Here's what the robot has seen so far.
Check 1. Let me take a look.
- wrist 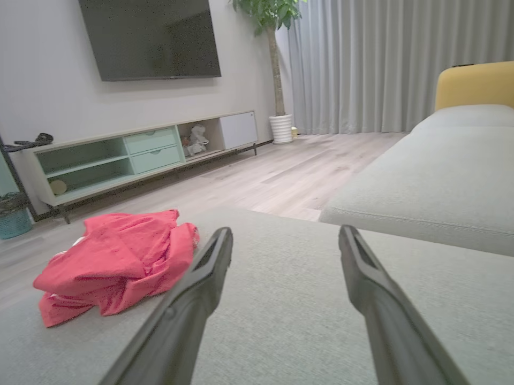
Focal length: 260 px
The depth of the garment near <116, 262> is 0.33 metres.
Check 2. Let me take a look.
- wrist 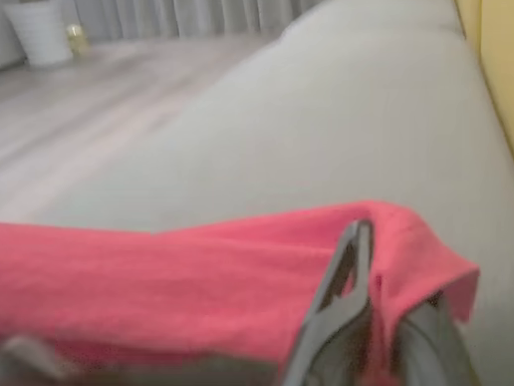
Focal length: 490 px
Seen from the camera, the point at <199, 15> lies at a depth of 3.73 metres.
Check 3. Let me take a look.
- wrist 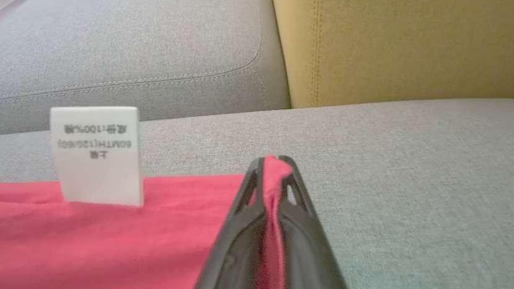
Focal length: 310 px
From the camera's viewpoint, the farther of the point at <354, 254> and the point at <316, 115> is the point at <316, 115>.
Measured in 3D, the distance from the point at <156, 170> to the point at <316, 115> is 0.15 metres.
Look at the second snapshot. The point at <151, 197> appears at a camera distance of 0.54 metres.
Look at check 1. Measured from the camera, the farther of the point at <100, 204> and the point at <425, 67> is the point at <425, 67>.
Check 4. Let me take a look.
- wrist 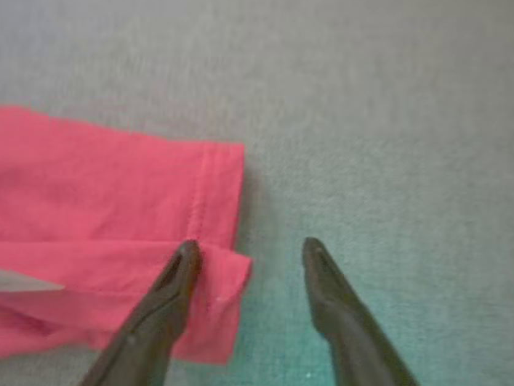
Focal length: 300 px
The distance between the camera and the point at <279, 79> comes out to 0.17 metres.
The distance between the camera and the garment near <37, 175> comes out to 0.12 metres.
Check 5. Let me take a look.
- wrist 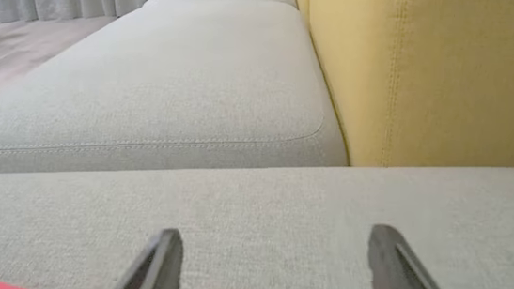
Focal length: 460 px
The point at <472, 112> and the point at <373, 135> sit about 0.11 metres from each other.
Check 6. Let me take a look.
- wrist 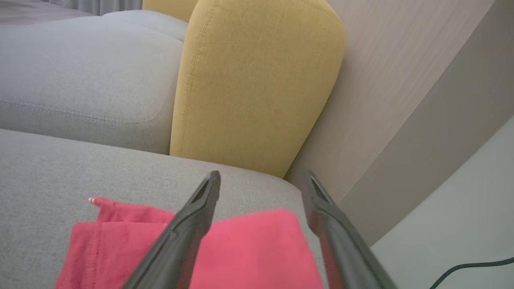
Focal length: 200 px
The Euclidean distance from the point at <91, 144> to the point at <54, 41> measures 0.52 metres.
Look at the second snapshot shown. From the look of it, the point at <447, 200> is 0.44 metres from the camera.
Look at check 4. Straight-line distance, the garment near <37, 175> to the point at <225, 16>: 0.14 metres.
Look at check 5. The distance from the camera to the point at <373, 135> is 0.56 metres.
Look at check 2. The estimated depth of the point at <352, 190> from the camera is 0.47 metres.
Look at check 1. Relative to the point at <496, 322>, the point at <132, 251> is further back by 0.16 metres.
